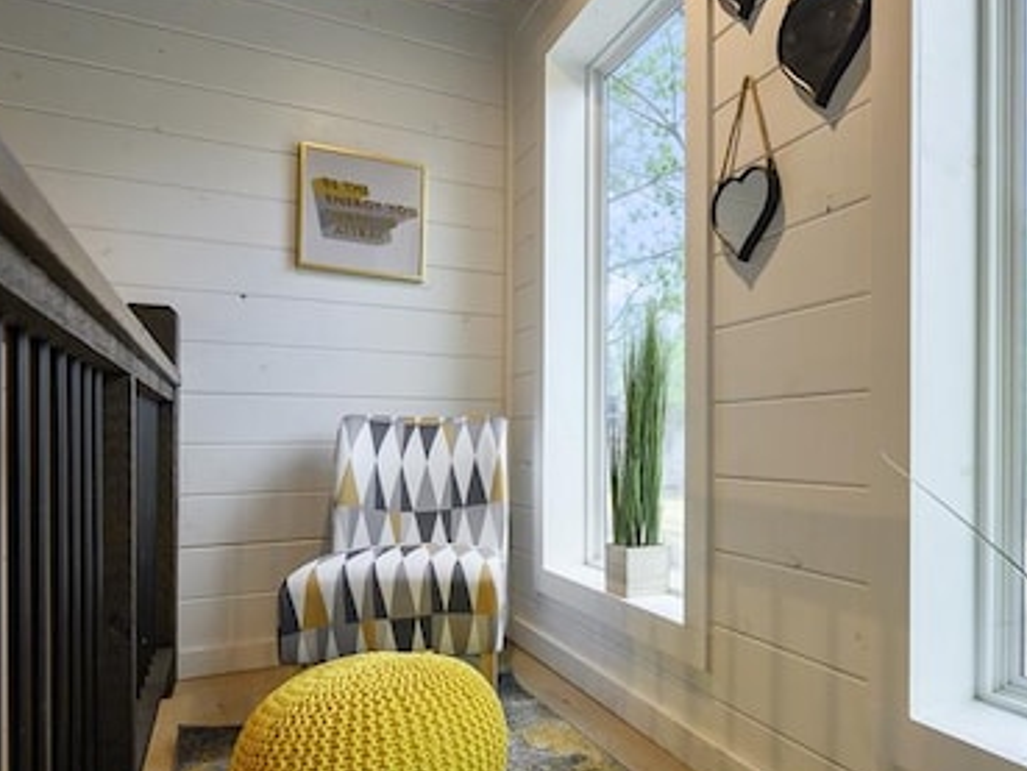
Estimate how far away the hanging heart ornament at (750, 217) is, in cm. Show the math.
Edge pixels: (774, 162), (722, 246)
True size: about 20.1 cm
Apparent size = sqrt((774 - 722)^2 + (246 - 162)^2) = 99 px
Focal length: about 820 px
Depth = focal length * true size / apparent size = 820 * 20.1 / 99 = 166.5 cm
